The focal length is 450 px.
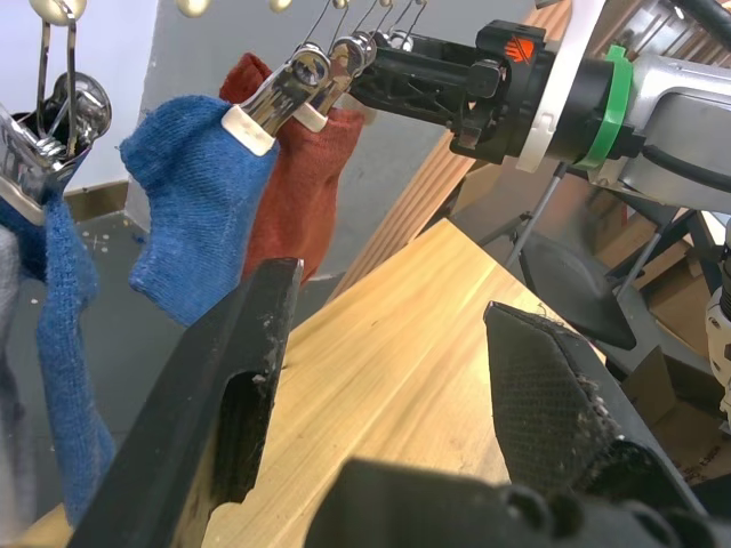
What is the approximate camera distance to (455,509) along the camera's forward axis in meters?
0.045

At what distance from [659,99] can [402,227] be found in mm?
502

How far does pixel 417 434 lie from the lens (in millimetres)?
373

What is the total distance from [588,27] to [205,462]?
0.208 meters

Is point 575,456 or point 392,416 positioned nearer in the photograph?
point 575,456

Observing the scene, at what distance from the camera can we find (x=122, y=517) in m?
0.047

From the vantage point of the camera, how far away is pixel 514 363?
0.085 meters

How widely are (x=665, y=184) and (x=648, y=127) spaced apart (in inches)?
1.02

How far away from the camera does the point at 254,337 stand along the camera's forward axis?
0.068m

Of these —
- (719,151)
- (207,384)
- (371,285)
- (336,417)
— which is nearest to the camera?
(207,384)

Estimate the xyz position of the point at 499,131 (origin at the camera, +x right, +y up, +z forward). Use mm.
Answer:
(60, 63, 201)

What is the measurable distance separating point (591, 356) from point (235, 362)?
5.9 centimetres

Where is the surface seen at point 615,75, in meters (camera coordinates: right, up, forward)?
(0.107, 0.084, 0.189)

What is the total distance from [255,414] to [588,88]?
0.194 m

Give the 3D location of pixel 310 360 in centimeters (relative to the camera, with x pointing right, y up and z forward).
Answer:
(-4.8, -7.6, 38.6)

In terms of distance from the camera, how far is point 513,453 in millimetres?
82

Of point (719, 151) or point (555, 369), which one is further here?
point (719, 151)

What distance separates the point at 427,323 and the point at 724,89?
0.333 metres

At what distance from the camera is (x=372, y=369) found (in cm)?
40.7

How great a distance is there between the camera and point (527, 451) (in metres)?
0.077

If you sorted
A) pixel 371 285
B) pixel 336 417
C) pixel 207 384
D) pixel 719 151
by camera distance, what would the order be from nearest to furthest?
pixel 207 384
pixel 719 151
pixel 336 417
pixel 371 285

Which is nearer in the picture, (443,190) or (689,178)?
(689,178)

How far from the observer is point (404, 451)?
1.166ft
